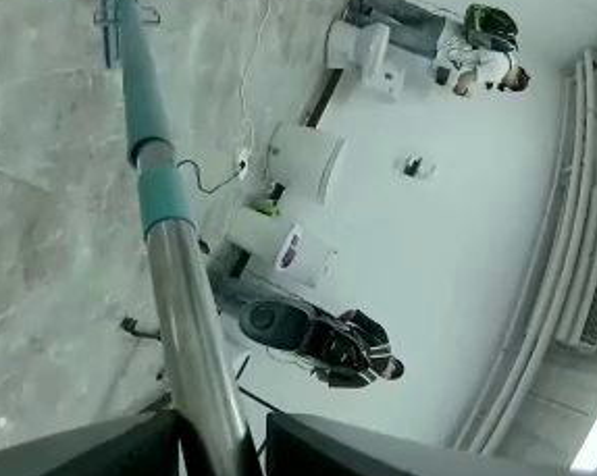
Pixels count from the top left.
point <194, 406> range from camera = 8 centimetres
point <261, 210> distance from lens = 232 centimetres
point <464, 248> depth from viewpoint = 278 centimetres
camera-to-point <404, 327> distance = 267 centimetres
